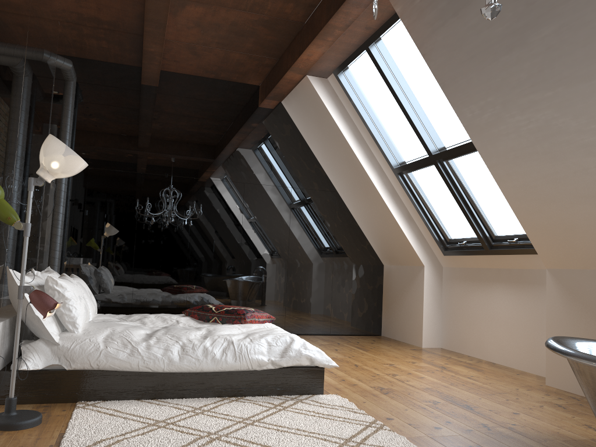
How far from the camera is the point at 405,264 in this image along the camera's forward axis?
6.85 meters

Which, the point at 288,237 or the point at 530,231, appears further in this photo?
the point at 288,237

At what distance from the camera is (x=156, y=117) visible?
21.7 ft

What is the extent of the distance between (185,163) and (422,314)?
357 centimetres

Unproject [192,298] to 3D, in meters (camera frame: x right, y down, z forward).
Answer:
(-1.35, 0.96, 6.60)

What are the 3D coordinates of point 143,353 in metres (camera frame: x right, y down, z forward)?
(-1.00, 0.84, 3.34)

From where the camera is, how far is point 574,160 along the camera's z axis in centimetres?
362

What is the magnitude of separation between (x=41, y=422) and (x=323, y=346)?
3692 mm

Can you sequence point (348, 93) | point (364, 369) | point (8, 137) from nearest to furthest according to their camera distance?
point (8, 137) < point (364, 369) < point (348, 93)

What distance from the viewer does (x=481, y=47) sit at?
3.72 metres

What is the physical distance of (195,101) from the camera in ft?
22.3

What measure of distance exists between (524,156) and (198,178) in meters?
4.10

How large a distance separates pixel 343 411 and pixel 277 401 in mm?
449

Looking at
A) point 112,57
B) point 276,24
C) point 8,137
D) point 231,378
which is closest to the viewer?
point 231,378

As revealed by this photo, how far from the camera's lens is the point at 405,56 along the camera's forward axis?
4.89 meters

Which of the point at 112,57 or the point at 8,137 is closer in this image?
the point at 8,137

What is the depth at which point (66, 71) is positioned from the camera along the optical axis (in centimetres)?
579

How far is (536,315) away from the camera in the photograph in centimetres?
495

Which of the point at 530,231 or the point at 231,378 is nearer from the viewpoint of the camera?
the point at 231,378

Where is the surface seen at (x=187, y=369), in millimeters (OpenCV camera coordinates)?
(-729, 959, 3395)

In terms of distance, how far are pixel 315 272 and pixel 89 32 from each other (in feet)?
13.2

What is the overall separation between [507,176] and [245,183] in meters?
3.60

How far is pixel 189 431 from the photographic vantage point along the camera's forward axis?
273 cm
